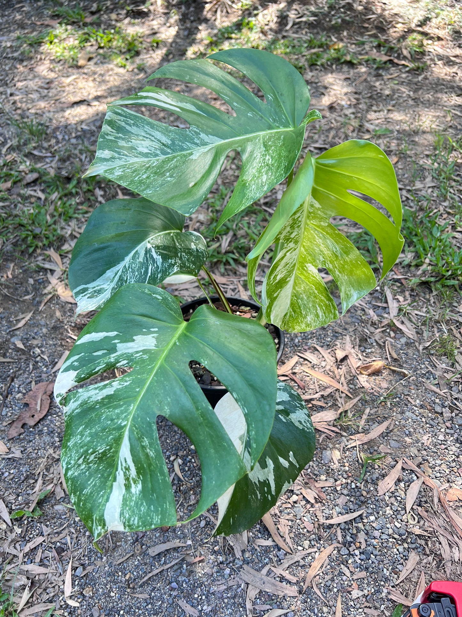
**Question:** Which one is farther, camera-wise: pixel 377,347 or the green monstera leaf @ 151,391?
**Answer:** Pixel 377,347

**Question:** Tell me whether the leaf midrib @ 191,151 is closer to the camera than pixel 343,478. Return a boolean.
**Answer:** True

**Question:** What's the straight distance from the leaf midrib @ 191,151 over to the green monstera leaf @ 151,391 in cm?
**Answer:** Roughly 32.5 cm

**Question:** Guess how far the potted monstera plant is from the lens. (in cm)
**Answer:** Roughly 73.0 cm

